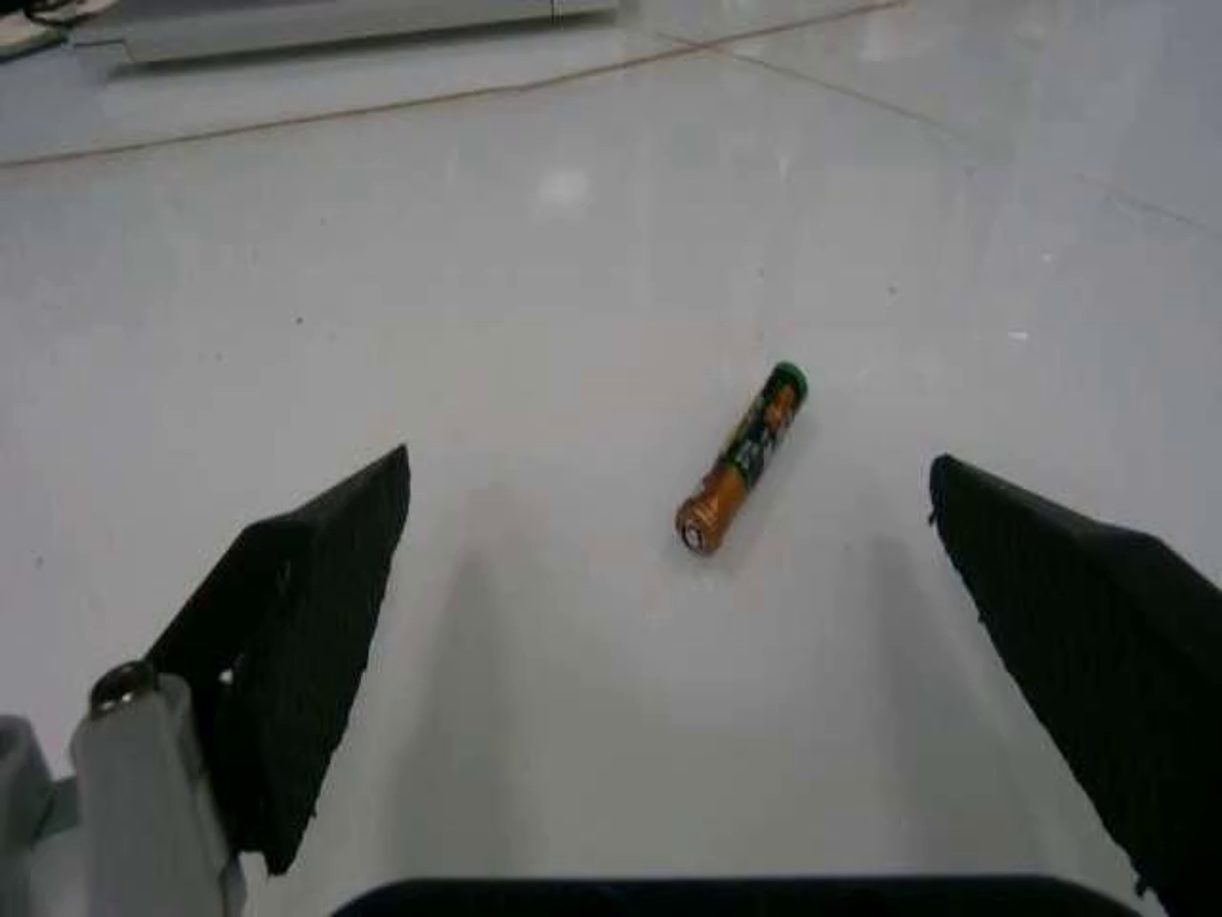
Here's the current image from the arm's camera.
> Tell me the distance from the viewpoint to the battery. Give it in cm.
12.8 cm
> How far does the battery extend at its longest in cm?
4.2 cm
